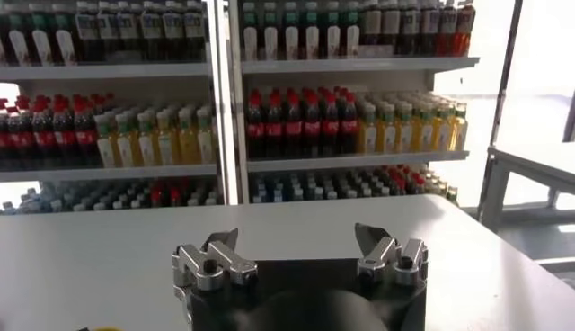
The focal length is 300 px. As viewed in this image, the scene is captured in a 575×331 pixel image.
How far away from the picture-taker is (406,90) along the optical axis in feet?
4.77

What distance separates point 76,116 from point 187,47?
459mm

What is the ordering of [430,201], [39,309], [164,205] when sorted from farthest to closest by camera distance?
1. [164,205]
2. [430,201]
3. [39,309]

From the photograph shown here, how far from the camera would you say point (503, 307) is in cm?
34.2

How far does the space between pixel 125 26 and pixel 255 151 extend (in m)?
0.61

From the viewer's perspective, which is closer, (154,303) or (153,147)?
(154,303)

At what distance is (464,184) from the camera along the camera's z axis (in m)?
1.47

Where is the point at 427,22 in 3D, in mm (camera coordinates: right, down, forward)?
(493, -528, 1072)

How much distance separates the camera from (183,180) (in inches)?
51.12

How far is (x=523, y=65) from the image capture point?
166.8 cm

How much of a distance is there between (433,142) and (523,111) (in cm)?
103.8

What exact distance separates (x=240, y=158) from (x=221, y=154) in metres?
0.09

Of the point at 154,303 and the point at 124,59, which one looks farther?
the point at 124,59

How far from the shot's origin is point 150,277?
1.320 feet

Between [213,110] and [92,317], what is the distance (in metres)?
0.72

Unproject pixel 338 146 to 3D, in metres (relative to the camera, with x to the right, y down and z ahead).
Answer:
(0.183, -0.089, 1.163)

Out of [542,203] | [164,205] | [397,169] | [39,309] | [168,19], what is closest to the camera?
[39,309]

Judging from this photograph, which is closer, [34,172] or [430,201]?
[430,201]

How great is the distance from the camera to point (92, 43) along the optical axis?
1019mm

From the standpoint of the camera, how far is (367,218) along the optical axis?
54.8cm

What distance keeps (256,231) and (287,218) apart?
2.77 inches

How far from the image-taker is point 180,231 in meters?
0.51

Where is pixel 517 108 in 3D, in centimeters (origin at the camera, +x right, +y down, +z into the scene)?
(134.9, -36.0, 175.8)
